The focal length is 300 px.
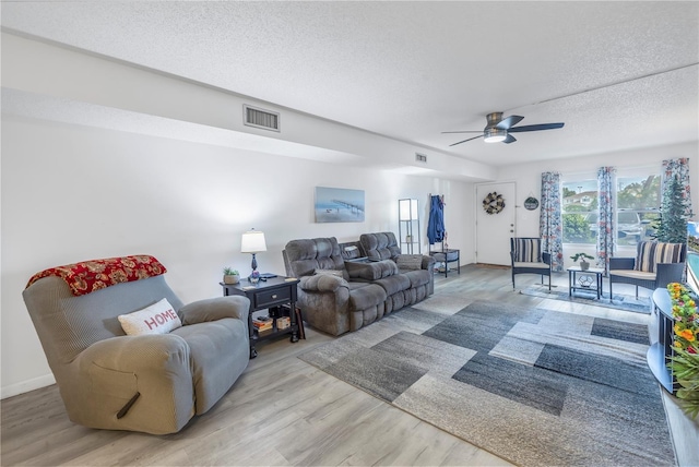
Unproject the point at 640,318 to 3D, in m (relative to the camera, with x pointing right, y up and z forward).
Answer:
(3.58, -1.04, 3.71)

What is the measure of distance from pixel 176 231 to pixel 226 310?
1177 mm

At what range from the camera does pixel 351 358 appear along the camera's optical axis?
2852 mm

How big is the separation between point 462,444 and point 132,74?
11.5 feet

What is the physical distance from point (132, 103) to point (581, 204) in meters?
7.90

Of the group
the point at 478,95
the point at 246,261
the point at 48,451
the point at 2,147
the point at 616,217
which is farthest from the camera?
the point at 616,217

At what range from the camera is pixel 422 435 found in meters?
1.84

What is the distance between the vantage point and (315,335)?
3461 mm

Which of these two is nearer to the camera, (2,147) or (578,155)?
(2,147)

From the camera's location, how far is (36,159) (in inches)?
95.1

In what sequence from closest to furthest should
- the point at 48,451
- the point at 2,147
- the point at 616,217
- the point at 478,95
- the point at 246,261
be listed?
the point at 48,451 < the point at 2,147 < the point at 478,95 < the point at 246,261 < the point at 616,217

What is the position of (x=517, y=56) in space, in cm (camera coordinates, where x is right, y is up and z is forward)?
(129, 136, 231)

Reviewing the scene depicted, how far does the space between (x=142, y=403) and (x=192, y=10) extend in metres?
2.33

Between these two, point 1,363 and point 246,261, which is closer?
point 1,363

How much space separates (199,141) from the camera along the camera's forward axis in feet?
10.6

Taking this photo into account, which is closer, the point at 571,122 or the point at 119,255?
the point at 119,255

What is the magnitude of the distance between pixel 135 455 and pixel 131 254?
178 centimetres

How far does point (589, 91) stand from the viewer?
2982 mm

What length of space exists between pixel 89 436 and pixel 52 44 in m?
2.63

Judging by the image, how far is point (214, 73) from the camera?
247cm

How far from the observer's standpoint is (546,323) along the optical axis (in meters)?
3.62

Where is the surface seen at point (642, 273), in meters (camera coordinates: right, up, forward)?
(4.20, -0.57, 4.31)

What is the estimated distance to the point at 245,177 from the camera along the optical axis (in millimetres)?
3674
